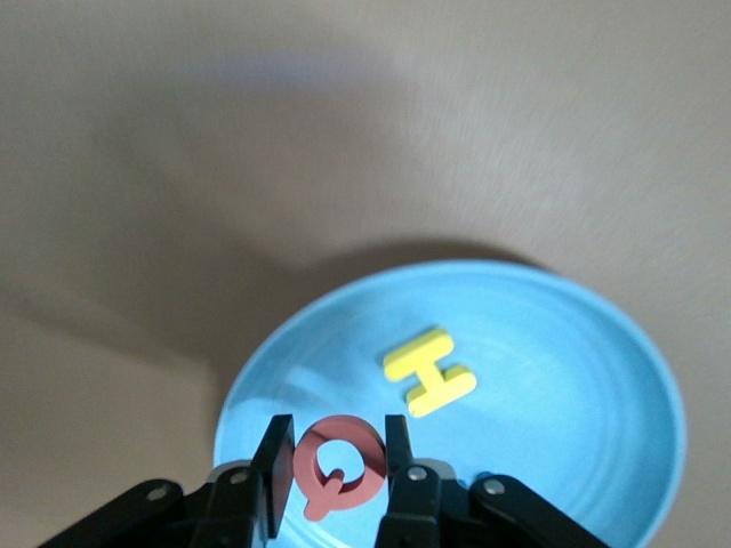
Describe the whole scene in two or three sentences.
A round blue plate rests on a plain greyish-beige surface, with a yellow letter lying on it. At the bottom of the view, two black gripper fingers are positioned on either side of a red letter Q. A soft, dark shadow falls across the surface to the left of and above the plate.
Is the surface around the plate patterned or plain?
It is plain, a greyish-beige surface with no printed pattern, only shadows across it.
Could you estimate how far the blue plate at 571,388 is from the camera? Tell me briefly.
About 0.194 m.
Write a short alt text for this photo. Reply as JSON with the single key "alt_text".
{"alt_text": "A black two-fingered gripper around a red letter Q above a blue plate that also holds a yellow letter."}
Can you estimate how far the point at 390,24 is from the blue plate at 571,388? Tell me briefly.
Just about 0.165 m.
